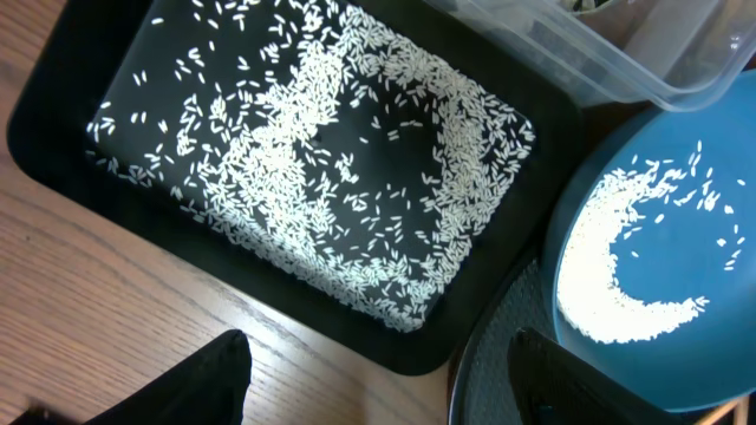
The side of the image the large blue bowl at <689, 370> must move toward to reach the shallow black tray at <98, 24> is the left.
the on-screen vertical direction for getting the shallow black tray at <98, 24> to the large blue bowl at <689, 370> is down
